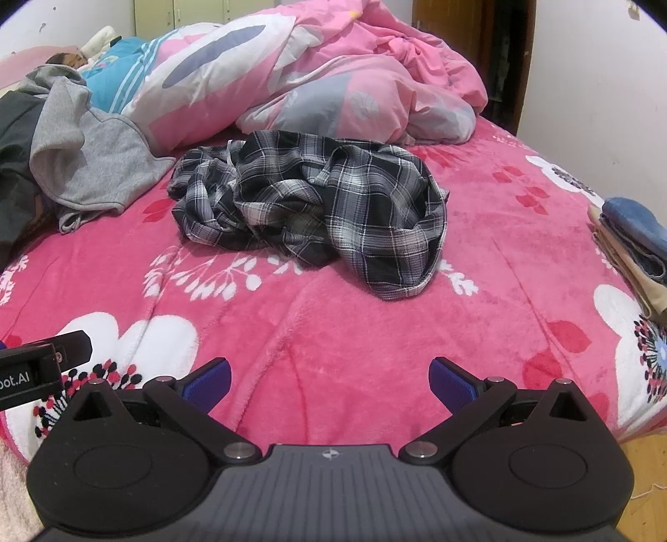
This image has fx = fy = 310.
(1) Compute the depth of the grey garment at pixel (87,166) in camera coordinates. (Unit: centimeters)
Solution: The camera is 37.9cm from the grey garment at pixel (87,166).
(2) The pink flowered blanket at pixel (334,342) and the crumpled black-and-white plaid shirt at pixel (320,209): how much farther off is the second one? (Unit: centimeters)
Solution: Looks like 6.0cm.
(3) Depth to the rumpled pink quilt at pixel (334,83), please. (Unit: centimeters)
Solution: Its depth is about 49.1cm.
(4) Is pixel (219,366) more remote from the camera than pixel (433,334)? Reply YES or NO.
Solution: NO
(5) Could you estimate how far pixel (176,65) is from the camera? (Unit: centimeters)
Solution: Somewhere near 41.0cm.
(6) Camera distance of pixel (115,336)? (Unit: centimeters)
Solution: Depth: 22.8cm.
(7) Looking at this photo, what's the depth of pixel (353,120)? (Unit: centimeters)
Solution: Maybe 49.7cm.
